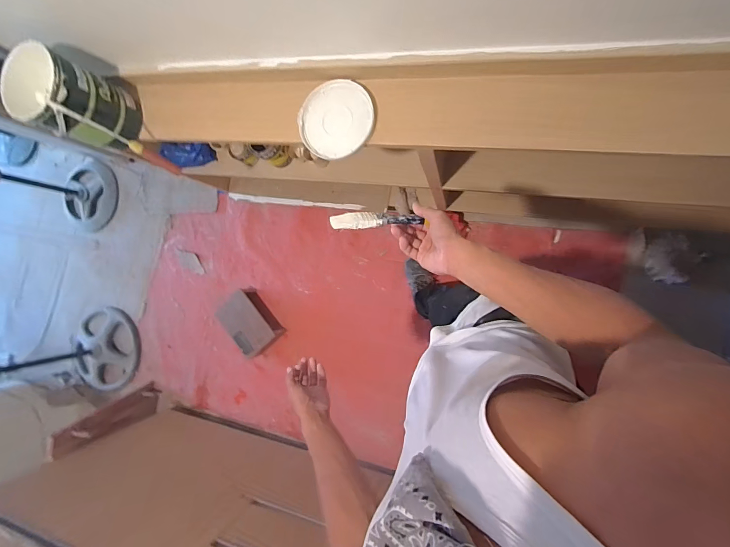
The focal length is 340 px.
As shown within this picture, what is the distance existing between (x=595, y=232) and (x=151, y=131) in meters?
1.608

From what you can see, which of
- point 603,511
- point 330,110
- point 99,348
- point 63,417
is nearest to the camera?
point 603,511

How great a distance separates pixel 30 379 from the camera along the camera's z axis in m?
1.995

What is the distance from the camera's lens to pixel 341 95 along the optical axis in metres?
0.763

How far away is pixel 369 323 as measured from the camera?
160.0 cm

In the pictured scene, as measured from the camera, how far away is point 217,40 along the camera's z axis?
95.9cm

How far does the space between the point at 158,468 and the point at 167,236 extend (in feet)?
3.800

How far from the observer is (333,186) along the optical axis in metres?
1.497

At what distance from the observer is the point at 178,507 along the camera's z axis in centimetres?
151.6

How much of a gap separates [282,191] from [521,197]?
3.561 feet

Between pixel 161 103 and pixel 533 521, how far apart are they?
1100mm

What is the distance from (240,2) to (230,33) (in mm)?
83

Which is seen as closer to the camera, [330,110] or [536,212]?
[330,110]

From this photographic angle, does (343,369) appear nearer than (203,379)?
Yes

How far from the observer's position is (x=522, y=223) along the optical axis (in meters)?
1.429

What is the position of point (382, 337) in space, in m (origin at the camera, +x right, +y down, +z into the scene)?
(0.083, 0.299, 1.566)

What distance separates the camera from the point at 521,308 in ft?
1.469

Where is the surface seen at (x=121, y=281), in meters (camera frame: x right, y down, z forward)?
(-1.418, 0.048, 1.976)

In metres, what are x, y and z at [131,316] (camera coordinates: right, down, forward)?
(-1.349, 0.248, 1.954)

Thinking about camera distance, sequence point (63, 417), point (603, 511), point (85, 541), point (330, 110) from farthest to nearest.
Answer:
point (63, 417) > point (85, 541) > point (330, 110) > point (603, 511)

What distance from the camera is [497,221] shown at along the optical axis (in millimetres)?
1454

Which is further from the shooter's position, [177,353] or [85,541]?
[177,353]

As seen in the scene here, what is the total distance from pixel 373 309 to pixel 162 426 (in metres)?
1.162
